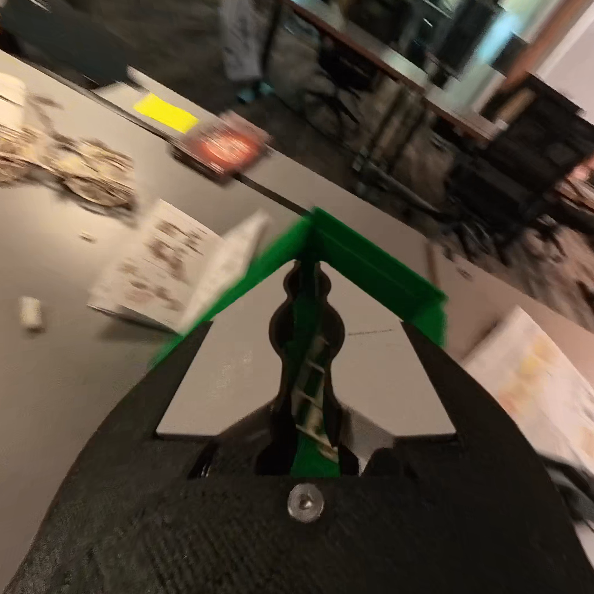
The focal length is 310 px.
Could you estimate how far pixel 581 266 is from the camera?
3259 millimetres

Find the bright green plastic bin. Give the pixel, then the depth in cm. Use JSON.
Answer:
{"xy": [358, 266], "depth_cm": 41.6}

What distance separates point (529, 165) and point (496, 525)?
7.071 feet

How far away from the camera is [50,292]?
0.310m

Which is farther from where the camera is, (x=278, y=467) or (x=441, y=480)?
(x=278, y=467)

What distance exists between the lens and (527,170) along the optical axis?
163.5cm

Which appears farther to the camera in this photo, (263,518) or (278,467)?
(278,467)

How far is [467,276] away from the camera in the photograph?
0.646m

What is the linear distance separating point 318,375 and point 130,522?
12.74 inches

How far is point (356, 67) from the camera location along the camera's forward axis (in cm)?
249.8

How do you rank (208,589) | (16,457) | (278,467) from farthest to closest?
(278,467), (16,457), (208,589)

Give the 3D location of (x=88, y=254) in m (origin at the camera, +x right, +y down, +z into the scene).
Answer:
(-0.230, -0.048, 0.350)

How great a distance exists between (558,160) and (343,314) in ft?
6.965

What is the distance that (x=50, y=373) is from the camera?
27.0 cm

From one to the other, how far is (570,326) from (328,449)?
2.392 ft

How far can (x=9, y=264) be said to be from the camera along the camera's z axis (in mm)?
312

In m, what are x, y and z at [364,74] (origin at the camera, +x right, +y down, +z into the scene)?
(0.573, -1.851, 2.480)

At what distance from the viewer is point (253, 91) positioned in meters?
2.539
